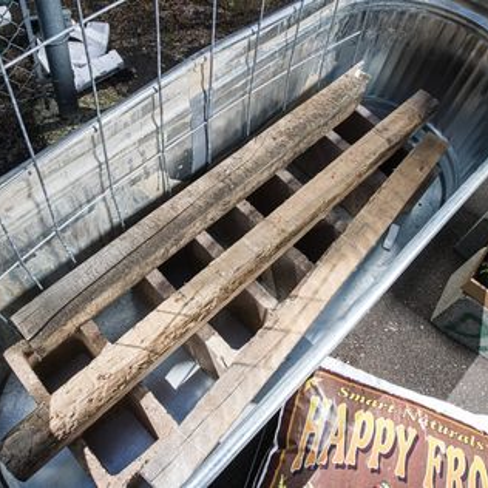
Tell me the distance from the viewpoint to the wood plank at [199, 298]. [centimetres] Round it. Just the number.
121
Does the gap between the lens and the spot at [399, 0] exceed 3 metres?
nope
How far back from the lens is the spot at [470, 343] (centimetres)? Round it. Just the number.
156
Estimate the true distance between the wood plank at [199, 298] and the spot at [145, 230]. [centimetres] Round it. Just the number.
18
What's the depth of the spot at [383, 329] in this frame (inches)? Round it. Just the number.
63
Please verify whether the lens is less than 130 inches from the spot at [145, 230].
yep
